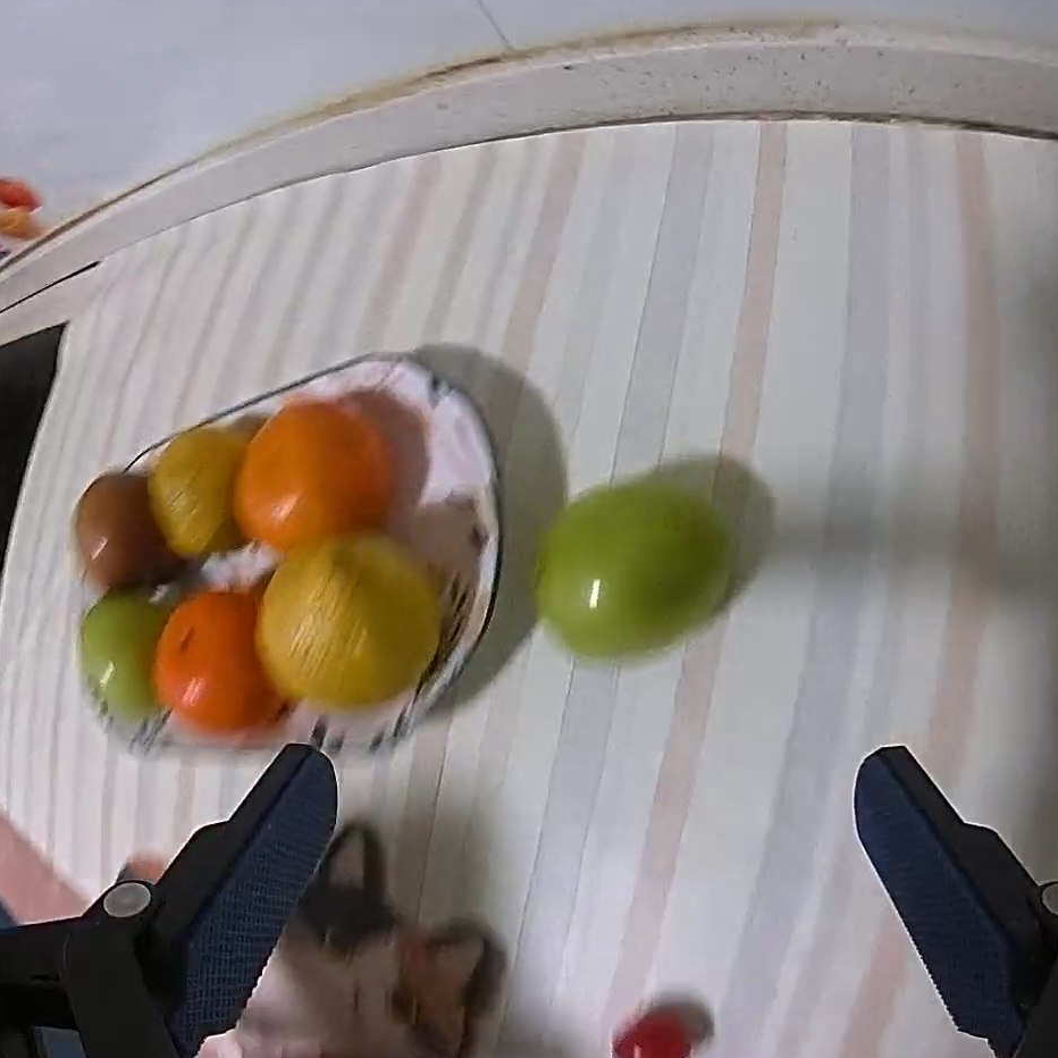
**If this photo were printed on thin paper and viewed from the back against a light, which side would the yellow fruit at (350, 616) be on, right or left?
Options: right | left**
right

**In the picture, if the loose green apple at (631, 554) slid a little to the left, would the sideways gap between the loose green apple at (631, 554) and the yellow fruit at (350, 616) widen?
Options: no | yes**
no

